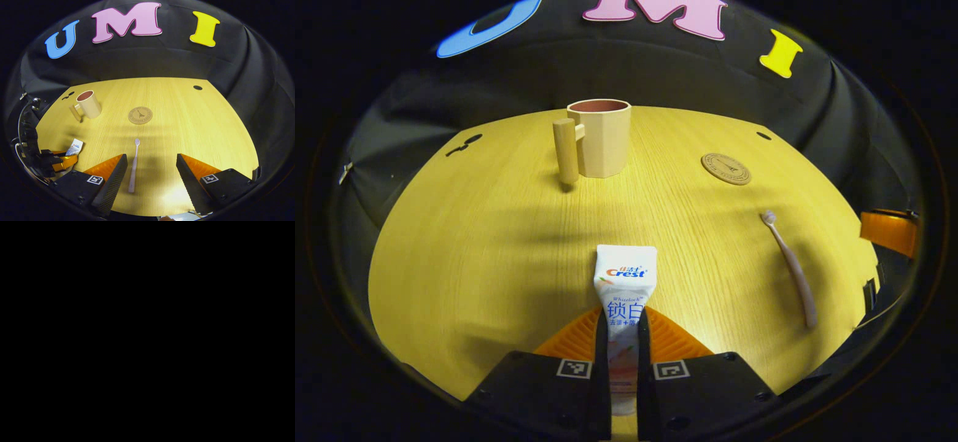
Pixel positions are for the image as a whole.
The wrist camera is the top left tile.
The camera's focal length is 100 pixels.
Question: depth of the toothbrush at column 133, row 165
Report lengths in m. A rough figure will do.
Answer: 0.22 meters

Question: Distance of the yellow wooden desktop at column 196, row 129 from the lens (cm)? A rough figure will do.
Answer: 30 centimeters

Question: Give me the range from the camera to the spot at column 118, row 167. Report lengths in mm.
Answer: 99 millimeters

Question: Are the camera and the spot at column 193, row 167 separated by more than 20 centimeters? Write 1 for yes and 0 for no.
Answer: 0

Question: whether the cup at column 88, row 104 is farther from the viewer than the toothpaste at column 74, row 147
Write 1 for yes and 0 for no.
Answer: 1

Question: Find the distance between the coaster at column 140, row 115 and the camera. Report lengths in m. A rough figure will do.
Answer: 0.37 meters

